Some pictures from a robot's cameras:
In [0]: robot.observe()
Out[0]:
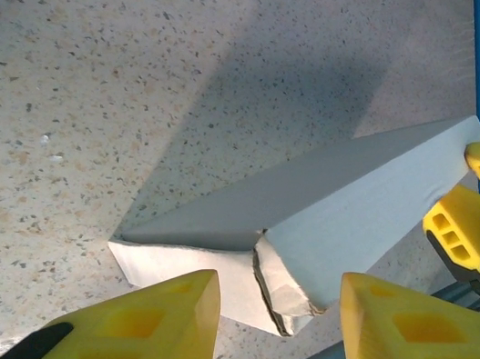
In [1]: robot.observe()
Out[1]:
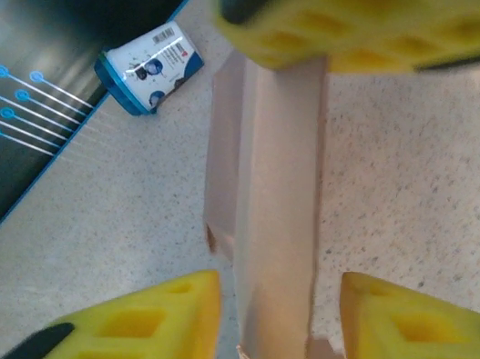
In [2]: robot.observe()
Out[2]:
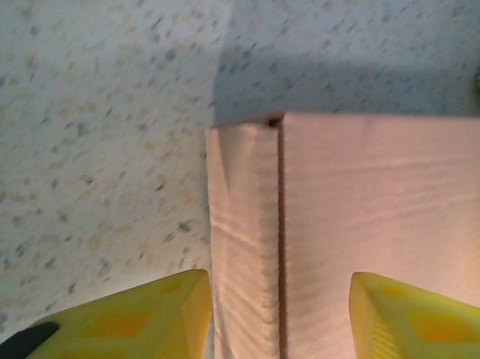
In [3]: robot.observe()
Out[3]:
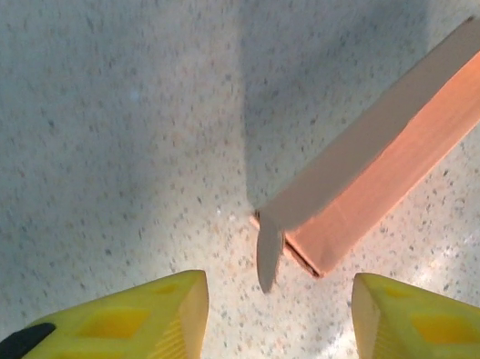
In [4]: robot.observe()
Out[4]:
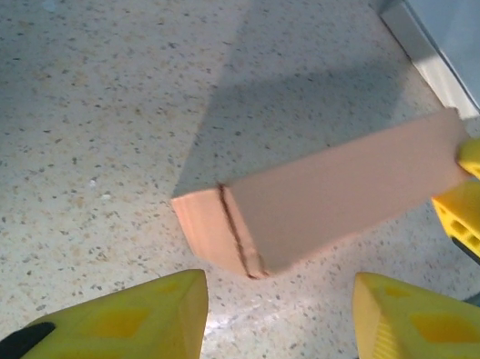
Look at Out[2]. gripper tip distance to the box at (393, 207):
52 mm
